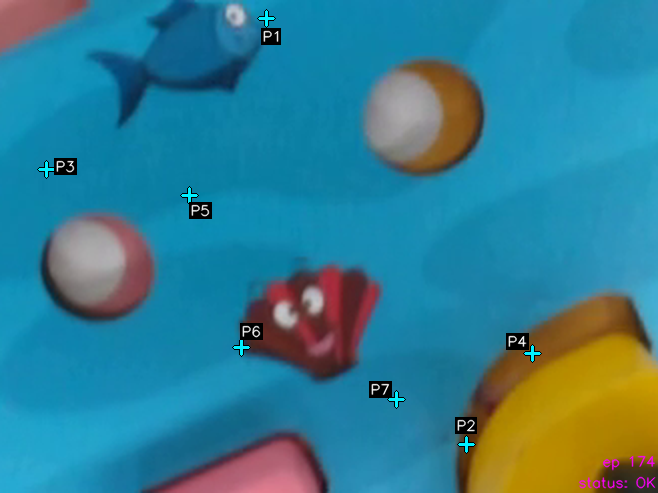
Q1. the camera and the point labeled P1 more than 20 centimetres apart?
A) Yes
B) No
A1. B

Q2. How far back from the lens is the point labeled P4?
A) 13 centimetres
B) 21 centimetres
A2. A

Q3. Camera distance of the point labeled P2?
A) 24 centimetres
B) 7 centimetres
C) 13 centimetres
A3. C

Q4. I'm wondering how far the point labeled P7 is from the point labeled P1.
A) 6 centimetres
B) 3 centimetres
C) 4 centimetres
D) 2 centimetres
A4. C

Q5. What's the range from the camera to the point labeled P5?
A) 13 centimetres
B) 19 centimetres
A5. A

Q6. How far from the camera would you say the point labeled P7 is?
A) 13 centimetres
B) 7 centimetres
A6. A

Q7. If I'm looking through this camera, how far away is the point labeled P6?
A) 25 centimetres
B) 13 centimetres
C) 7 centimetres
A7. B

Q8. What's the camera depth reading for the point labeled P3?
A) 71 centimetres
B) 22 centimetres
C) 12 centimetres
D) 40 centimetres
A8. C

